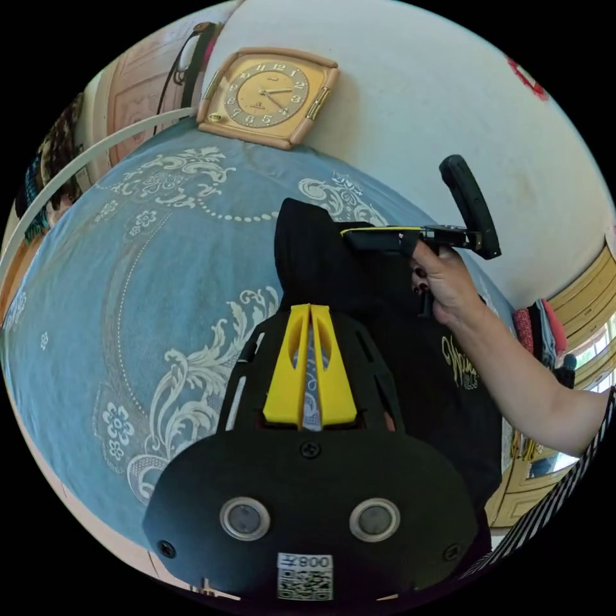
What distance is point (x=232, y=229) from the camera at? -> approx. 25.2 cm
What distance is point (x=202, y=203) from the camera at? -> approx. 25.4 cm
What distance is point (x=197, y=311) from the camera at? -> approx. 18.7 cm
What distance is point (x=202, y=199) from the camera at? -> approx. 25.7 cm
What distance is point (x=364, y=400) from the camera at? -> approx. 6.6 cm
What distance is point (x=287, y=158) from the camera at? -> approx. 42.7 cm
